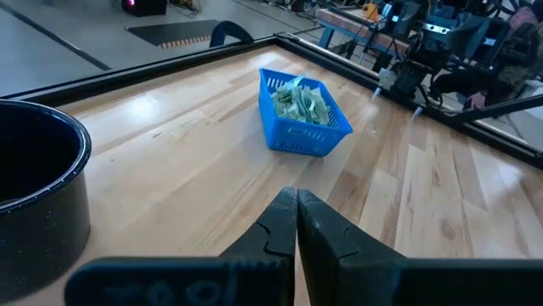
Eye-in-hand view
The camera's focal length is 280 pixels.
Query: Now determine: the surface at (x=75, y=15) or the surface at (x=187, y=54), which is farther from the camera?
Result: surface at (x=75, y=15)
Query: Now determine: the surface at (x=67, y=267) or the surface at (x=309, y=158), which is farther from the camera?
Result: surface at (x=309, y=158)
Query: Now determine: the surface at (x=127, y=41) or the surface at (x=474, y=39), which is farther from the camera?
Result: surface at (x=127, y=41)
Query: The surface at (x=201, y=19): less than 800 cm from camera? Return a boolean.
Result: true
